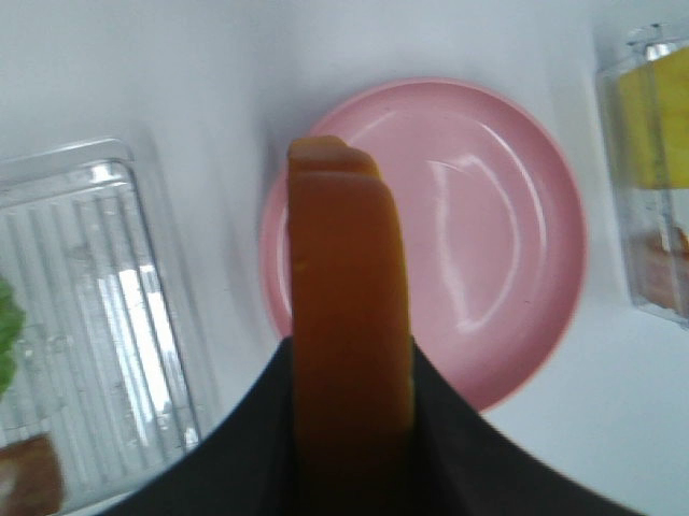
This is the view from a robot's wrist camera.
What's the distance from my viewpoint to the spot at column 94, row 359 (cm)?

29.9 cm.

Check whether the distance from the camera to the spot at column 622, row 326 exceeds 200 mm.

Yes.

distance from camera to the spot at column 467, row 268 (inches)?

13.7 in.

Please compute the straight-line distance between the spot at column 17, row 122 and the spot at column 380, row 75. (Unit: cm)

20.8 cm.

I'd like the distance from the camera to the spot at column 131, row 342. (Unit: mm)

303 mm.

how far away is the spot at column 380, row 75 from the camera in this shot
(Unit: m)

0.337 m.

